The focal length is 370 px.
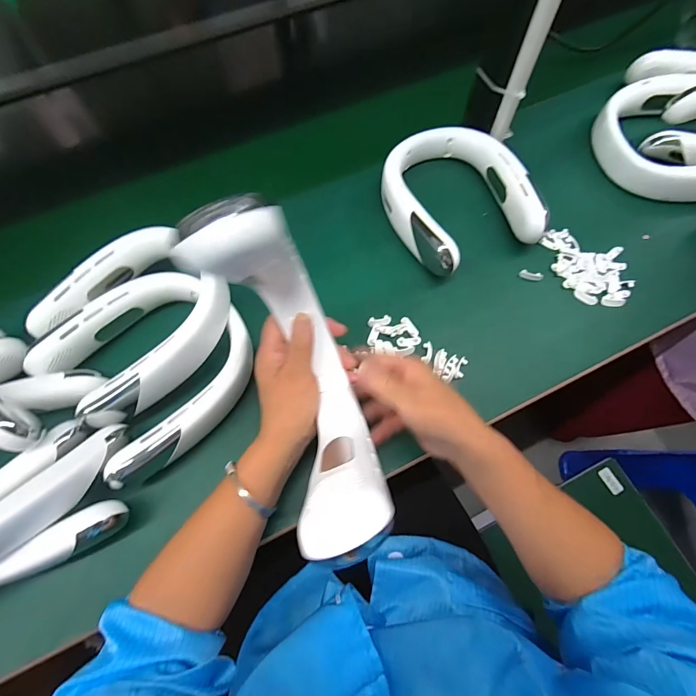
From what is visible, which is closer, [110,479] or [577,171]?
[110,479]

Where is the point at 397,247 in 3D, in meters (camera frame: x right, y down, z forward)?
(0.065, -0.133, 0.493)

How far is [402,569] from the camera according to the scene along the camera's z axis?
0.41 meters

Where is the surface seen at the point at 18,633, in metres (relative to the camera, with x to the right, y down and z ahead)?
(-0.335, 0.291, 0.381)

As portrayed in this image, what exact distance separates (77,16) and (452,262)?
1.76 meters

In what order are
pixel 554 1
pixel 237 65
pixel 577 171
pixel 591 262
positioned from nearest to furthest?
pixel 554 1
pixel 591 262
pixel 577 171
pixel 237 65

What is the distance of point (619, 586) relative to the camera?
0.997 feet

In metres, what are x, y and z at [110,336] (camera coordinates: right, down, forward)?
(-0.280, -0.013, 0.443)

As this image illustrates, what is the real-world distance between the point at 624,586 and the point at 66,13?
2085 mm

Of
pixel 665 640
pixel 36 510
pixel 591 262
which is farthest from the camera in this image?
pixel 591 262

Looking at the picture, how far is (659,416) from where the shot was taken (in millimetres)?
866

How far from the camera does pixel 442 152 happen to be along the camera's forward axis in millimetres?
537

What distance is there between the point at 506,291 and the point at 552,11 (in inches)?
11.64

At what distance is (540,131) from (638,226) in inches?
8.13

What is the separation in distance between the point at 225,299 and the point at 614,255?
1.614ft

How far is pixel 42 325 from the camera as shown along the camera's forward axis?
0.42 m

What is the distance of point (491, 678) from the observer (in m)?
0.25

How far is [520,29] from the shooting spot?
420 millimetres

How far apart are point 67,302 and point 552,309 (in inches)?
23.06

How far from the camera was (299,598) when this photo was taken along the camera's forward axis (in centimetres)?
49.4

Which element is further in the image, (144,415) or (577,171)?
(577,171)

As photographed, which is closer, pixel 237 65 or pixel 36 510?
pixel 36 510

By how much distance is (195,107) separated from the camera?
1588 mm
